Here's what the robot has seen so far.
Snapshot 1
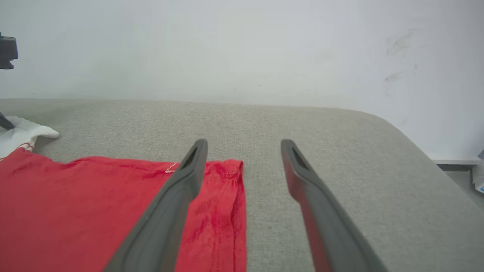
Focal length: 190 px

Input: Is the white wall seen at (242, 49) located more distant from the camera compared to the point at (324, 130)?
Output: Yes
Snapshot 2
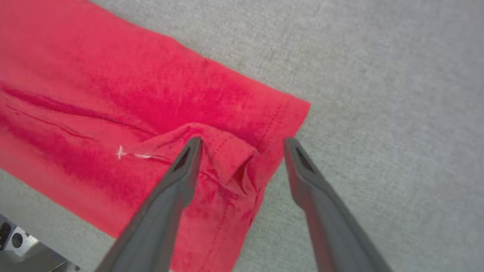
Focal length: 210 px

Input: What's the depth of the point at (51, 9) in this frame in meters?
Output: 0.147m
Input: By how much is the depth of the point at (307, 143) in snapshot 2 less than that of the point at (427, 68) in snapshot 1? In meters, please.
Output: 0.323m
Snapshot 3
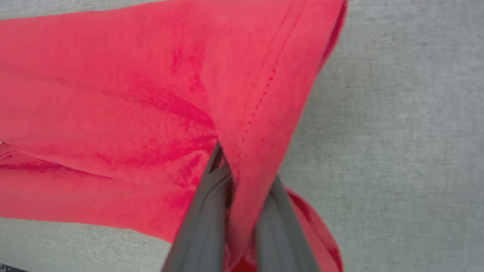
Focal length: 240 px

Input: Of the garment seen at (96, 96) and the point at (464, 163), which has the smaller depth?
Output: The point at (464, 163)
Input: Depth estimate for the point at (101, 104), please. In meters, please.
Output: 0.150m
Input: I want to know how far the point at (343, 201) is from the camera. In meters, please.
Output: 0.139m
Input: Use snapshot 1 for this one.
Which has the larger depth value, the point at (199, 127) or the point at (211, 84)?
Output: The point at (211, 84)
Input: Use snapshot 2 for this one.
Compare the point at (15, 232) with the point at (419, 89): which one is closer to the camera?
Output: The point at (419, 89)
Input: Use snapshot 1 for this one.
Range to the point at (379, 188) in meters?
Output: 0.220m
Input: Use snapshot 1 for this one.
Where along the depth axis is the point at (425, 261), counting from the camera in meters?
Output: 0.158m
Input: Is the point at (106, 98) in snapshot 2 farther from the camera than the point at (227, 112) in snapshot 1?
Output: No
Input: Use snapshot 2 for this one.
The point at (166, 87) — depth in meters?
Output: 0.141m
